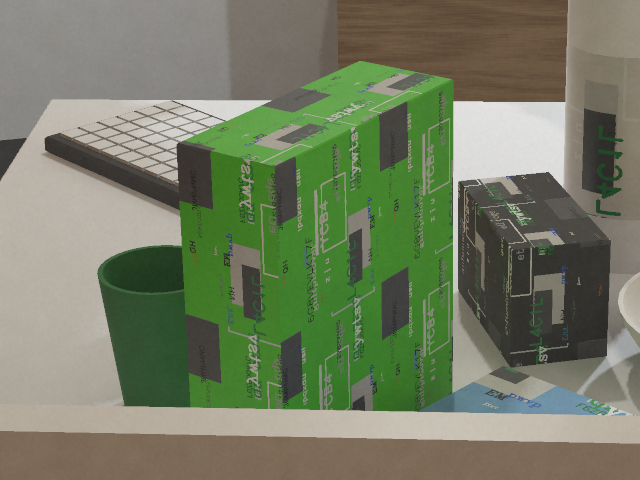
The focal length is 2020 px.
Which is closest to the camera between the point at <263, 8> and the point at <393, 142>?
the point at <393, 142>

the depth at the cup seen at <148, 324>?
approx. 116 cm

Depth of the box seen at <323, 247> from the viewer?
approx. 105 cm

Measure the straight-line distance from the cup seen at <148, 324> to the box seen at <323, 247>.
approx. 15 cm

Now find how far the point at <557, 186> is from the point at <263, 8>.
approx. 261 cm

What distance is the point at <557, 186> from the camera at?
approx. 132 cm

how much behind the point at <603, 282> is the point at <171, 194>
approx. 26 cm

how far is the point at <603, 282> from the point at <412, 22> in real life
approx. 217 cm

